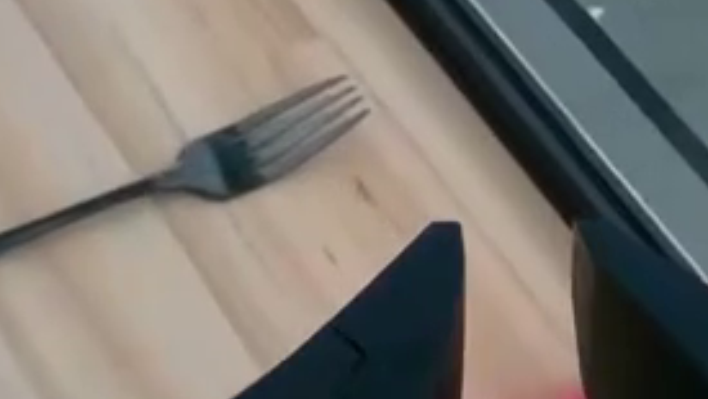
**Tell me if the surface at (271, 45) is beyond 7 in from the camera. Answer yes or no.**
Yes

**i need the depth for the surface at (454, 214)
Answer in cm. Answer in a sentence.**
The surface at (454, 214) appears at a camera distance of 31.2 cm.

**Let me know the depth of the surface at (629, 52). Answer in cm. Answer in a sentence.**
The estimated depth of the surface at (629, 52) from the camera is 157.9 cm.

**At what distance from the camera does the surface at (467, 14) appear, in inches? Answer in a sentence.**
The estimated depth of the surface at (467, 14) from the camera is 13.5 in.

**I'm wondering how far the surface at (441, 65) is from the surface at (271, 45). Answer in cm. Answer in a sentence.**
The distance from the surface at (271, 45) to the surface at (441, 65) is 7.1 cm.

